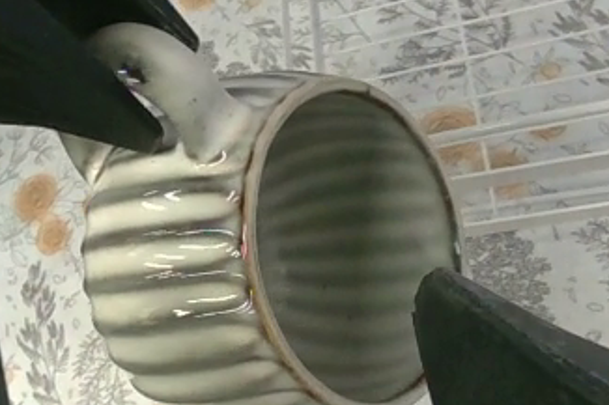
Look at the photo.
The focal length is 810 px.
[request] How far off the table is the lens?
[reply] Approximately 45.4 cm.
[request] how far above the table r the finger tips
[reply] Approximately 32.6 cm.
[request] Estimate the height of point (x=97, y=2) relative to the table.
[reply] Approximately 33.1 cm.
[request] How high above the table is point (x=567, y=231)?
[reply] Approximately 0.0 cm.
